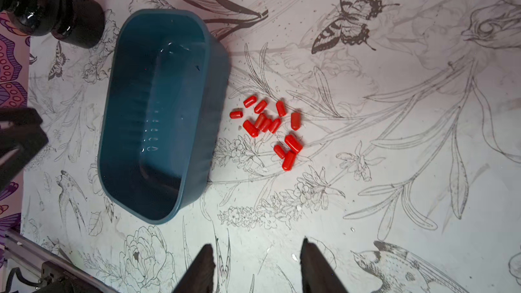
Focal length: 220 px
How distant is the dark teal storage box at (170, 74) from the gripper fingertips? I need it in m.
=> 0.322 meters.
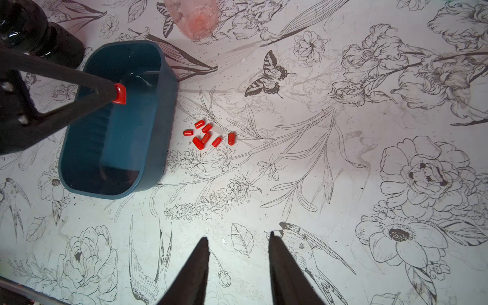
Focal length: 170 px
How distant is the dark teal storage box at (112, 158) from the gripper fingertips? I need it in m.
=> 0.352 meters.
